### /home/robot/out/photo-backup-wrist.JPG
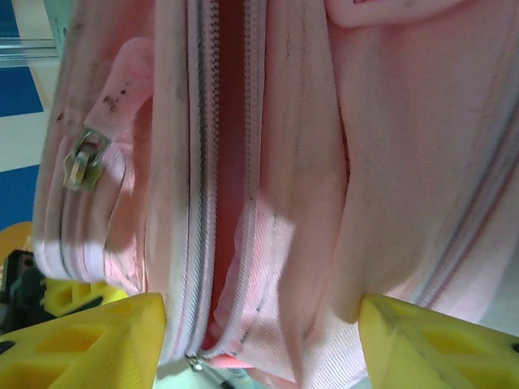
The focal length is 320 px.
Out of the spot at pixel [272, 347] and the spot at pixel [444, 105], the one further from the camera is the spot at pixel [272, 347].
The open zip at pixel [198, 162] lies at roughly 3.2 inches from the camera.
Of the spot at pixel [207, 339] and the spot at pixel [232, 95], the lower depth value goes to the spot at pixel [232, 95].
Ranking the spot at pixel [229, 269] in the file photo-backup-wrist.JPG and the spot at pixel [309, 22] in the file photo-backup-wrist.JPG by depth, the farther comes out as the spot at pixel [229, 269] in the file photo-backup-wrist.JPG.
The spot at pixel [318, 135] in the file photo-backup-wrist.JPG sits 3.3 inches from the camera.
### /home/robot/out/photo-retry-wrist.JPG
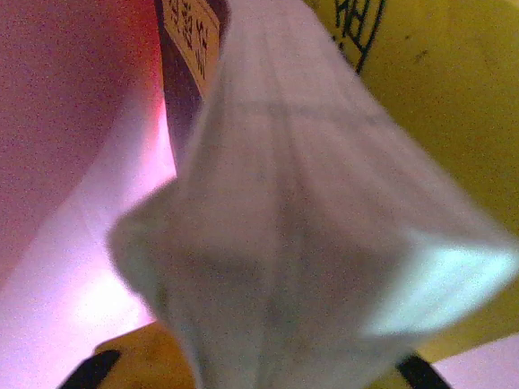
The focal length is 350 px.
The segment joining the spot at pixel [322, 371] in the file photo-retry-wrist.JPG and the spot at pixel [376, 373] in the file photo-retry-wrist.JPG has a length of 0.4 inches.
